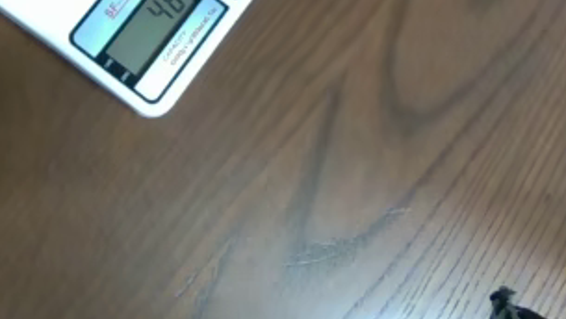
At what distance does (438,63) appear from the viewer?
363mm

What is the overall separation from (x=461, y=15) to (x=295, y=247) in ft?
0.56

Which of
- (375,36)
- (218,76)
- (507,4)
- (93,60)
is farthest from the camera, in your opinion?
(507,4)

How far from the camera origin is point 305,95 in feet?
1.11

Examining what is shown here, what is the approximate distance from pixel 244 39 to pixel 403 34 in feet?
0.31

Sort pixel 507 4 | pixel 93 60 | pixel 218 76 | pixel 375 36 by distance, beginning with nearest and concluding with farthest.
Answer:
pixel 93 60, pixel 218 76, pixel 375 36, pixel 507 4

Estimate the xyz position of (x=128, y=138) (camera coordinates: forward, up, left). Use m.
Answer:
(0.309, 0.011, 0.081)

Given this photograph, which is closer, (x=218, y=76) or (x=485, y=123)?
(x=218, y=76)

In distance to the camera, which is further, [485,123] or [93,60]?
[485,123]

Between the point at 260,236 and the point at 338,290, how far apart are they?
51 millimetres

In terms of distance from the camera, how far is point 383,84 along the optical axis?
1.154 ft

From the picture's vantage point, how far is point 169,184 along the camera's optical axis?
0.31 m

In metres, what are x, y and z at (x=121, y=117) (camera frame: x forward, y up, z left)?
(0.309, 0.022, 0.085)

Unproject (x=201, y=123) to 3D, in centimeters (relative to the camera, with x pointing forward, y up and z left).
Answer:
(32.0, 2.0, 4.4)

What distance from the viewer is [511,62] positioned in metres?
0.38

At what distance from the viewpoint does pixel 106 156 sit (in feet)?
1.00

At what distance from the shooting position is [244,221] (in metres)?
0.32

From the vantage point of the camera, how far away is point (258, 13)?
33.6 centimetres

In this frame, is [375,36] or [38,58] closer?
[38,58]

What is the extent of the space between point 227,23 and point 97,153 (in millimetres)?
96

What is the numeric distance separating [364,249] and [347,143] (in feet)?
0.19

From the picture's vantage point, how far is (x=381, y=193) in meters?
0.34
